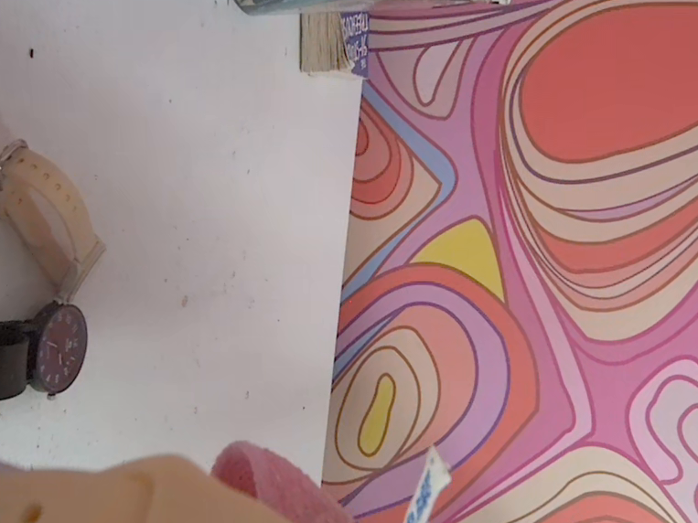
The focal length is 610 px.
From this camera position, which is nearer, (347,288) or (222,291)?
(222,291)

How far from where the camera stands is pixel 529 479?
26.54 inches

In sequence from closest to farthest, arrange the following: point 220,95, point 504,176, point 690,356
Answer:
point 220,95 → point 690,356 → point 504,176

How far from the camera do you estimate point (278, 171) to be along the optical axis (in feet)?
1.713

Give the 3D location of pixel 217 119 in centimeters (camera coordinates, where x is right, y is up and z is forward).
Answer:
(-9.3, 9.2, 42.6)

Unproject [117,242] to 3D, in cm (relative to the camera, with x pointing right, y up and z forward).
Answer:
(-12.9, 0.9, 33.6)

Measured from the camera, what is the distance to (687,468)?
2.058ft

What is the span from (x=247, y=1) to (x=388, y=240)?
37.2cm

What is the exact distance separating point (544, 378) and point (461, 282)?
0.444ft

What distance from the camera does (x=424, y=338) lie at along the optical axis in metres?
0.726

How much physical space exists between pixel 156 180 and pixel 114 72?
64 mm

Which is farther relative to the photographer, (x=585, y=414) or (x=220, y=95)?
(x=585, y=414)

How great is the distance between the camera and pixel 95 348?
0.325m

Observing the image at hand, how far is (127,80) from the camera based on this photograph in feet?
1.098

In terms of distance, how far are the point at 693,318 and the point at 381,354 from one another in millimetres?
332

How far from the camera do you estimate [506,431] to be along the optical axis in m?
0.687

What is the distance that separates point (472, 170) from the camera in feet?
2.385

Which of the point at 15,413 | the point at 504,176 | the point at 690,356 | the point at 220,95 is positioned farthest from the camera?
the point at 504,176

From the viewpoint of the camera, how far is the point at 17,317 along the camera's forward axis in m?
0.275

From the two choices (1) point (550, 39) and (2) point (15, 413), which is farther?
(1) point (550, 39)

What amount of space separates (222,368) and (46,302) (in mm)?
186

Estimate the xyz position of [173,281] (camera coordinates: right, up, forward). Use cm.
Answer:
(-11.4, -1.2, 39.0)

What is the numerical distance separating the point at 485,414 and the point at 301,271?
0.273 meters
